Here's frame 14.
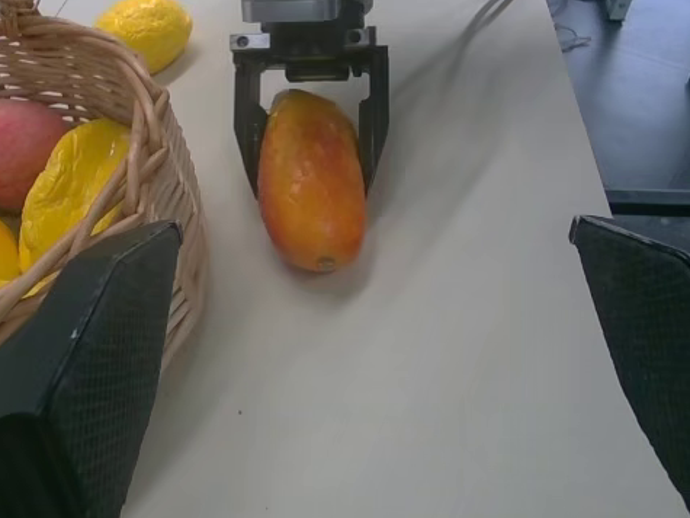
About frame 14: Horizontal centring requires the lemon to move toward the right.
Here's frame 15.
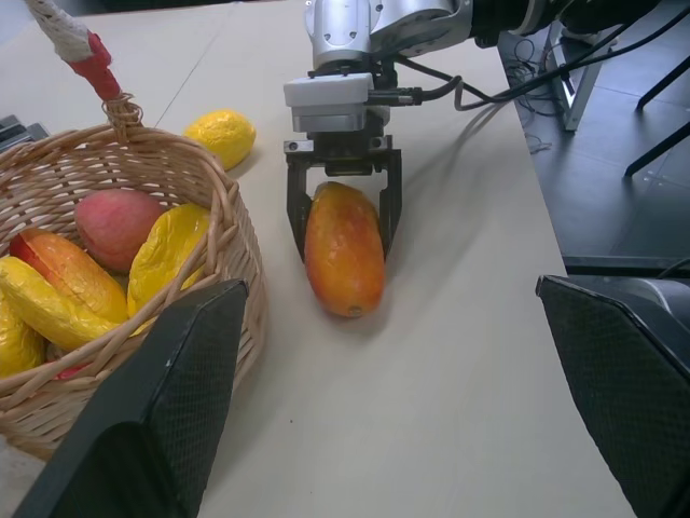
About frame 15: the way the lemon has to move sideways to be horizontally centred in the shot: right.
